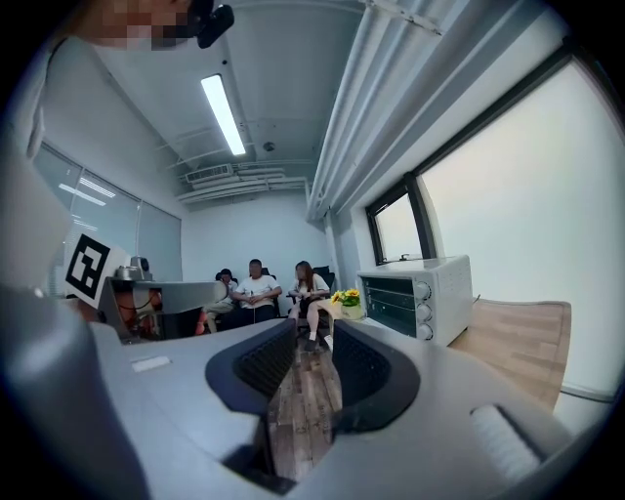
Depth to pixel column 223, row 229, please.
Options: 9 ft | 5 ft | 2 ft | 3 ft
Answer: 9 ft
Estimate, in the real 3D scene, the distance from pixel column 270, row 239 to pixel column 360, row 203.
Options: 3 ft | 6 ft | 12 ft | 1 ft
Answer: 6 ft
Find the distance between pixel column 360, row 203 and the camera.
Options: 6 ft | 4 ft | 9 ft | 3 ft
Answer: 6 ft
Report the point-to-point distance between pixel column 270, row 306 and pixel column 210, row 165.
Options: 18 ft | 3 ft | 9 ft | 5 ft
Answer: 9 ft
How much farther from the camera is pixel column 270, row 239 than pixel column 270, row 306?
Options: 3 ft | 2 ft | 7 ft | 1 ft
Answer: 3 ft
Estimate how far from the lens pixel column 316, row 142 is.
Options: 8 ft | 5 ft
Answer: 8 ft
What's the camera depth reading for pixel column 210, row 165?
Options: 8 ft | 4 ft
Answer: 8 ft
